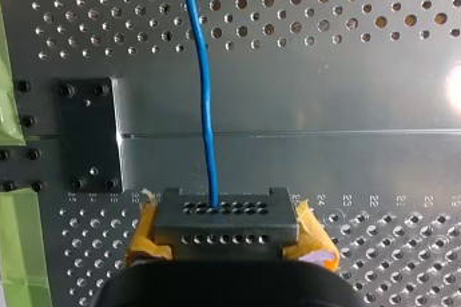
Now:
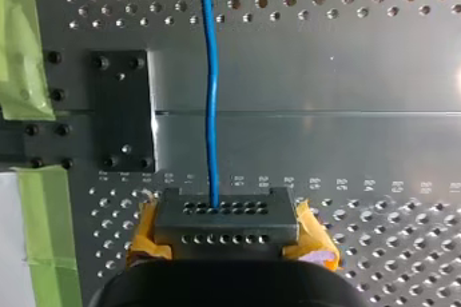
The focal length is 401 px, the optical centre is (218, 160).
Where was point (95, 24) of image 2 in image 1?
[62, 55]
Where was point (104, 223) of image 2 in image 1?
[74, 242]
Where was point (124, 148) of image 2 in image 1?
[92, 170]
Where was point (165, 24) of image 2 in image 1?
[128, 54]
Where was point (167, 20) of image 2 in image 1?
[130, 50]
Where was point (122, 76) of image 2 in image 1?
[88, 103]
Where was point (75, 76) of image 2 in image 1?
[44, 103]
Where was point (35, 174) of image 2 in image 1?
[7, 196]
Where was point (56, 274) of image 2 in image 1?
[29, 292]
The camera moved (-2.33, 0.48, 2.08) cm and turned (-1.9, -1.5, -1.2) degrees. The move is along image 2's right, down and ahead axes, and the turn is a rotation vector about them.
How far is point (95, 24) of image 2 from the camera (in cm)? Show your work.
Match in image 1: (62, 55)
Lens distortion: small
Without the rotation = (62, 55) rotated by (1.9, 1.5, 1.2) degrees = (75, 39)
Disparity in x = 75 - 95 = -20 px
Pixels from centre = 75 - 218 = -143 px
Depth = (focal length · move right - pixels from centre · move ahead) / disparity = (401 · (-2.33) - (-143) · 2.08) / (-20) = (-934.33 - (-297.44)) / (-20) = -636.89 / (-20) = 31.8 cm
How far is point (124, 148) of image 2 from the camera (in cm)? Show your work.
Match in image 1: (92, 170)
Lens distortion: small
Without the rotation = (92, 170) rotated by (1.9, 1.5, 1.2) degrees = (103, 154)
Disparity in x = 103 - 124 = -21 px
Pixels from centre = 103 - 218 = -115 px
Depth = (focal length · move right - pixels from centre · move ahead) / disparity = (401 · (-2.33) - (-115) · 2.08) / (-21) = (-934.33 - (-239.2)) / (-21) = -695.13 / (-21) = 33.1 cm
